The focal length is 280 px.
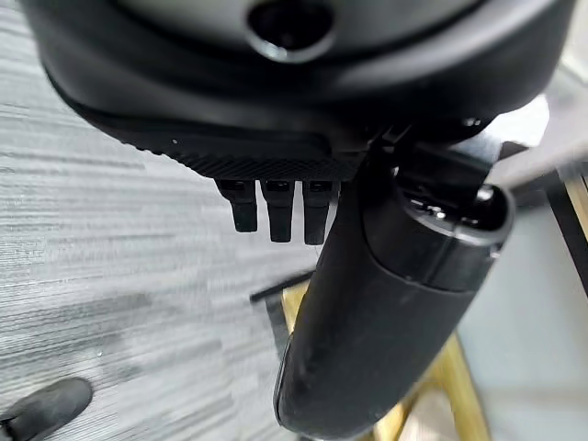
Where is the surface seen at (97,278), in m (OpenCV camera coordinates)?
(-0.391, 0.086, 0.521)

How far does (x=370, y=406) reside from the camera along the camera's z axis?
0.083m

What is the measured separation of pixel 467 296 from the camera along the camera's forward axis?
0.061 meters

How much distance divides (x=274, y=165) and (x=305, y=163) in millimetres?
12

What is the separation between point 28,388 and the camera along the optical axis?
17.02 inches

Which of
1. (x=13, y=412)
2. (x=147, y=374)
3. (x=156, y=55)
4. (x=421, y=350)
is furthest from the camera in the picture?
(x=147, y=374)

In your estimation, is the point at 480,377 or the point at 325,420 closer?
the point at 325,420

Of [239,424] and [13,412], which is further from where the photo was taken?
[239,424]

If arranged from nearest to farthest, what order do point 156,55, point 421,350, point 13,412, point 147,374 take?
1. point 156,55
2. point 421,350
3. point 13,412
4. point 147,374

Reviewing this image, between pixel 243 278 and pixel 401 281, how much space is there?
2.219 feet

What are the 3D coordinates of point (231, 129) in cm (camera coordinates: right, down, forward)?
(-1.5, -2.0, 5.4)

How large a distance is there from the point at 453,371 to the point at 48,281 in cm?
80.4

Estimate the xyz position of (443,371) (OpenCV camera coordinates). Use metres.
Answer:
(0.295, 0.303, 0.611)

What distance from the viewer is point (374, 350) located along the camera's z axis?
0.234 feet

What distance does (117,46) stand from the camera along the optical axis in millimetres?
42

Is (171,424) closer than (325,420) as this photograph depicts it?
No

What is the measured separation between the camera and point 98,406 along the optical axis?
18.91 inches

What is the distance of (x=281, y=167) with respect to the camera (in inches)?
3.21

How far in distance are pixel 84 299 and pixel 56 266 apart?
0.240ft

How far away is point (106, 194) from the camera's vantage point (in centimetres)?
56.4

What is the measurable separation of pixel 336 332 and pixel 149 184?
670 mm

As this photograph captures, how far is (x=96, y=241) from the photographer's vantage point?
534 millimetres

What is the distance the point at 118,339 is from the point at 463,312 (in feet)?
2.041
